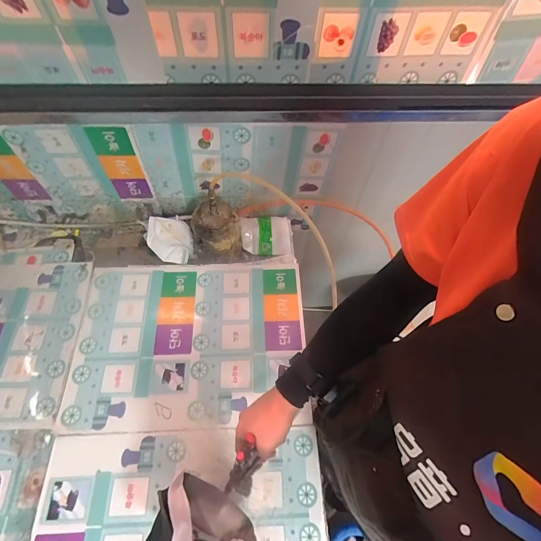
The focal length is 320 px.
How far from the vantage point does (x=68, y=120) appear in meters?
0.651

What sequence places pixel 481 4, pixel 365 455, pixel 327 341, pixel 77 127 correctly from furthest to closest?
pixel 77 127
pixel 481 4
pixel 327 341
pixel 365 455

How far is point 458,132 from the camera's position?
2.446 ft

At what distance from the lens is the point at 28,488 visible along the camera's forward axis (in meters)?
0.621

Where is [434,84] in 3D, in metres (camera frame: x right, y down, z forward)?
(0.340, -0.385, 0.665)

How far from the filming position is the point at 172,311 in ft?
2.603

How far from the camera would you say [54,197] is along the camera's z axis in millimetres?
826

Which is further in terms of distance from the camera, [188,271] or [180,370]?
[188,271]

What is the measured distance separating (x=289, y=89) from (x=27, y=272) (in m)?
0.787

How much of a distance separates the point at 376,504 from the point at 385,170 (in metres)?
0.705

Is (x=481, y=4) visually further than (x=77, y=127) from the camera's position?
No

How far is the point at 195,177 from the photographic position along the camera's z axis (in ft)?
2.628

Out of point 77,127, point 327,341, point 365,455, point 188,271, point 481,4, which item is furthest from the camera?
point 188,271

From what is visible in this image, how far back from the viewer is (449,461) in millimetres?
307

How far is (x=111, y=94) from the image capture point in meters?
0.609

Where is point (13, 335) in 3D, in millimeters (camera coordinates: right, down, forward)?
(-604, 153, 756)

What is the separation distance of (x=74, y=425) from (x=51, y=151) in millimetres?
594

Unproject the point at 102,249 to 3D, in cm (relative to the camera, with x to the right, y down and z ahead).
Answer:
(-45.6, -5.6, 87.2)

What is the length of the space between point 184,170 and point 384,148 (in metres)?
0.485

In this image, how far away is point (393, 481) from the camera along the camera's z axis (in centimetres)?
38.2

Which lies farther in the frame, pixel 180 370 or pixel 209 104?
pixel 180 370

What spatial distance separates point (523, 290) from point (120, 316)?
78.3cm

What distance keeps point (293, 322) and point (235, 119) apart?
478 mm
